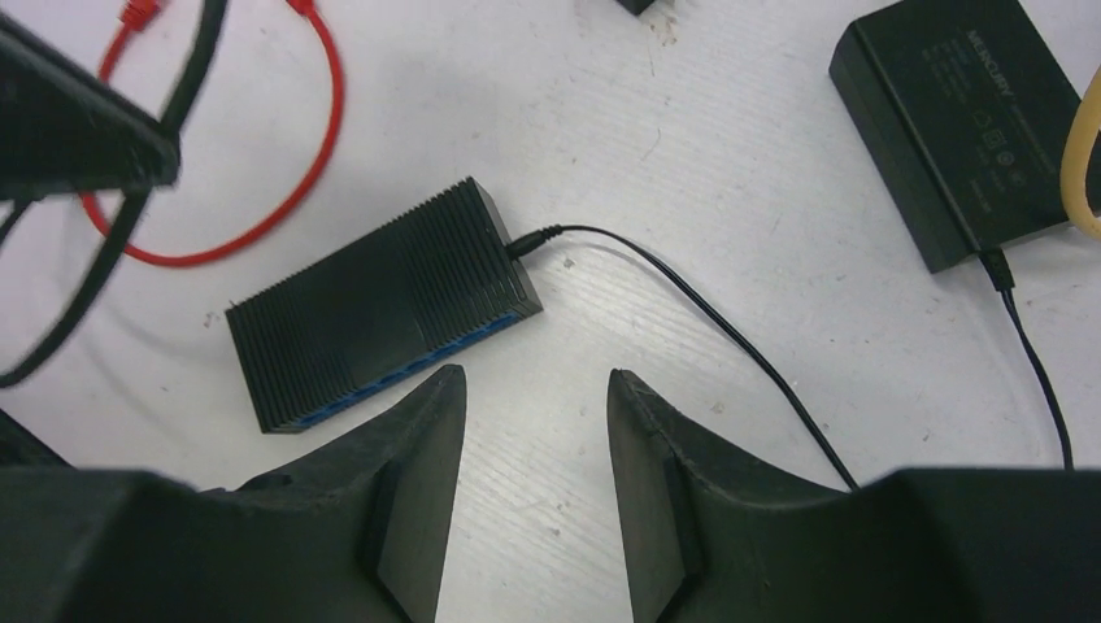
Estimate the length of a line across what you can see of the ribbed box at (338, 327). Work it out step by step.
Physical size ≈ 13.9 cm
Opposite edges: (244, 375), (506, 243)
Size in pixels = √((506 - 244)² + (375 - 243)²) = 293 px
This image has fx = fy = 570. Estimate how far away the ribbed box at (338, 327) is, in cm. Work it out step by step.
Depth = focal length · physical size / size in pixels = 570 · 13.9 / 293 = 27.0 cm
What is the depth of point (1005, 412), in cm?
22.0
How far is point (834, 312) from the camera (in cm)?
24.0
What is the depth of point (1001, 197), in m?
0.20
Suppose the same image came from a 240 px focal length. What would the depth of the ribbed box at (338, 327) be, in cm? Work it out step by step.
Depth = focal length · physical size / size in pixels = 240 · 13.9 / 293 = 11.4 cm
